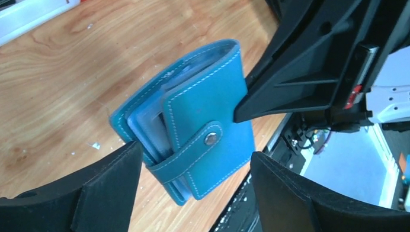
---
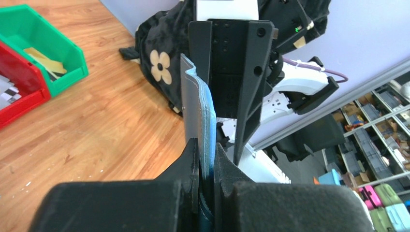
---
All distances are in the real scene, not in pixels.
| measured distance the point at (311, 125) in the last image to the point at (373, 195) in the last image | 2200 mm. |
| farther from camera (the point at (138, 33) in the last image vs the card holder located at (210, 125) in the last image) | The point at (138, 33) in the last image. |
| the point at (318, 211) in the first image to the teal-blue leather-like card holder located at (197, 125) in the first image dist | 95 mm. |
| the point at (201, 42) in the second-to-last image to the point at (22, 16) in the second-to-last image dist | 270 mm. |
